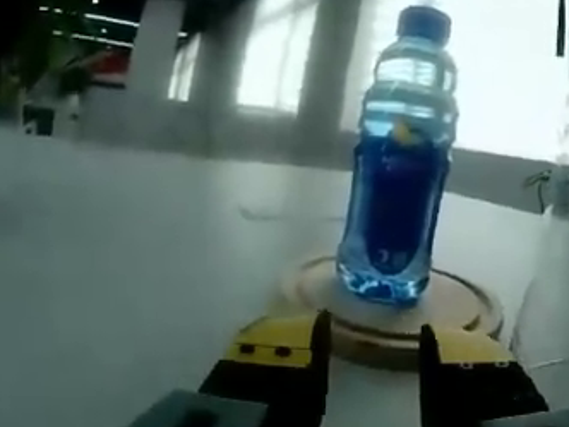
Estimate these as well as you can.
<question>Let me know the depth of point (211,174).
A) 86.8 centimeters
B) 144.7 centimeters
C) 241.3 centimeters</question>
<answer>A</answer>
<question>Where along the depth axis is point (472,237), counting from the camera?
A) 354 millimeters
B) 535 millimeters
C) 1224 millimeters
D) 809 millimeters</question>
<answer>B</answer>
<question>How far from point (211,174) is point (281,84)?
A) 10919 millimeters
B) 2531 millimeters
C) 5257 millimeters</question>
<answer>B</answer>
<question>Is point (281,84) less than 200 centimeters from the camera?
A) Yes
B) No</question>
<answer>B</answer>
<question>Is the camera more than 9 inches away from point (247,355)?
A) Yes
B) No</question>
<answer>B</answer>
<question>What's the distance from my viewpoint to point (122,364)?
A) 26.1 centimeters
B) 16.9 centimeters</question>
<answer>B</answer>
